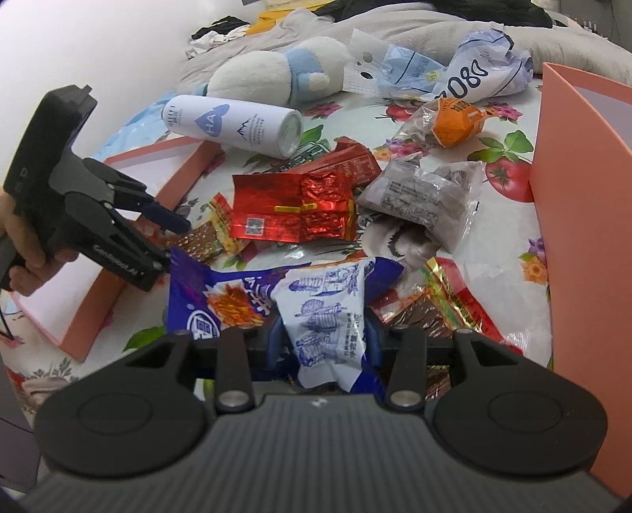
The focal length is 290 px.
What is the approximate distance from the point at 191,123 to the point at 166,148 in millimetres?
140

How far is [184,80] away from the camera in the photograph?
2.403ft

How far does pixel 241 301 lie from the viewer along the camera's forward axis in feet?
0.551

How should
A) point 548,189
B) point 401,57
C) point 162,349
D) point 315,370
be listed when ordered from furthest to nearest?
point 401,57
point 548,189
point 315,370
point 162,349

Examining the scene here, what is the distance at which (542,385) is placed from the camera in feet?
0.161

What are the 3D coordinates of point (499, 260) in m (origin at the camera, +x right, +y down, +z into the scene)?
(0.127, 0.012, 0.181)

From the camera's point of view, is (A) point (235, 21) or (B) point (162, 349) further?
(A) point (235, 21)

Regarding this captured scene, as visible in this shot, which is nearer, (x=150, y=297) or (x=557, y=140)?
(x=557, y=140)

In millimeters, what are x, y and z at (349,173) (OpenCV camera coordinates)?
(24, -59, 239)

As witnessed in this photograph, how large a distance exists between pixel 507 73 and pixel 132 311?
1.697 ft

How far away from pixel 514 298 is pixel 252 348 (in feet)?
0.542

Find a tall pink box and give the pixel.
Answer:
(585,197)

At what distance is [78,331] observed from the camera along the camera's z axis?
192 millimetres

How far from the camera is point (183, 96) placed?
33.8 centimetres

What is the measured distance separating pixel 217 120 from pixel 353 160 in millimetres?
177

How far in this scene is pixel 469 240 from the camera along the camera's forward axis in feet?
0.653

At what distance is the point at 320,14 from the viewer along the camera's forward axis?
0.795 meters

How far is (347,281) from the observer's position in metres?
0.136
